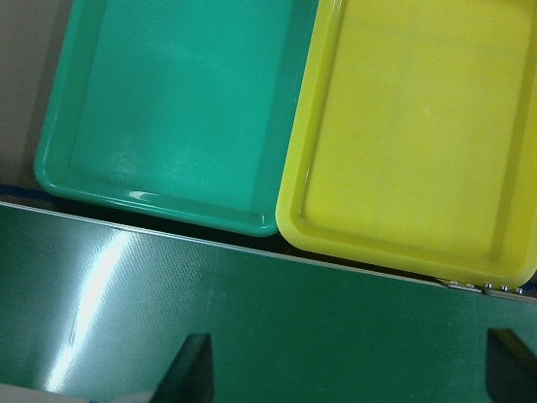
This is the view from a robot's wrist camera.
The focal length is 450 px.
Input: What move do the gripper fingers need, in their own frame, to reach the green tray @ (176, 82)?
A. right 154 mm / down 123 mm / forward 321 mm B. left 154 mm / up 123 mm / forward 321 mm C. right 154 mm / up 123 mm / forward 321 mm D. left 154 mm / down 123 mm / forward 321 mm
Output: B. left 154 mm / up 123 mm / forward 321 mm
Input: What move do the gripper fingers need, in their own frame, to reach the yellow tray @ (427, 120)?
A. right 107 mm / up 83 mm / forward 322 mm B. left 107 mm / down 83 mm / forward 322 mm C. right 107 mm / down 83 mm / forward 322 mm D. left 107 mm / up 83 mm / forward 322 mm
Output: A. right 107 mm / up 83 mm / forward 322 mm
